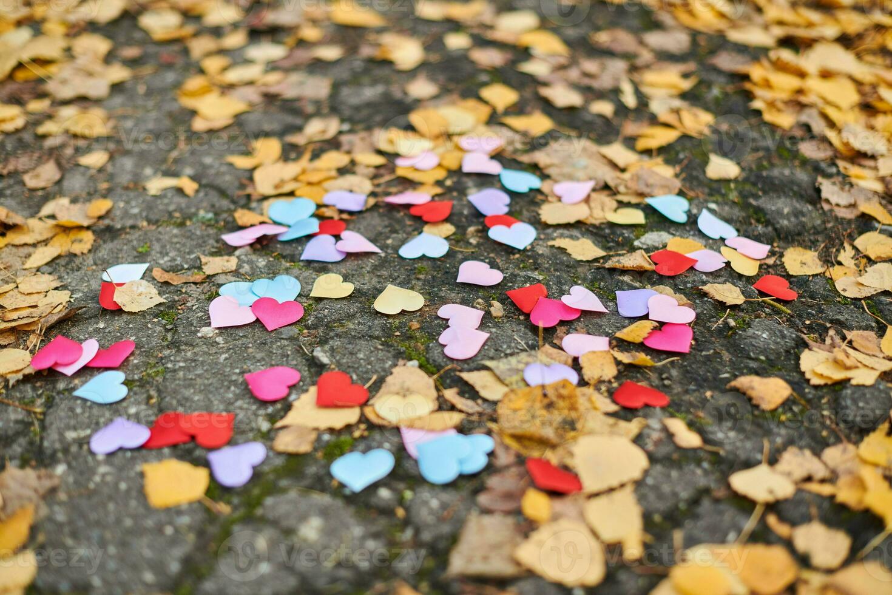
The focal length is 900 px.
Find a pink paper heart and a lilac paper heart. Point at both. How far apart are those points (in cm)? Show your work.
Pink paper heart: at (272, 383), depth ~ 75.8 cm
Lilac paper heart: at (119, 436), depth ~ 71.4 cm
Difference across the image ~ 12.0 cm
Depth difference = 75.8 - 71.4 = 4.4 cm
Distance = sqrt(difference across the image**2 + depth difference**2) = sqrt(12.0**2 + 4.4**2) = 12.8 cm
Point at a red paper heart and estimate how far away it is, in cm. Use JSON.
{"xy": [639, 396], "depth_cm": 74.3}
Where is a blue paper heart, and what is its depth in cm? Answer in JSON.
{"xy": [362, 467], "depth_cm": 69.1}
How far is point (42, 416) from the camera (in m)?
0.736
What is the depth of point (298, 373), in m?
0.770
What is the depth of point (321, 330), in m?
0.818
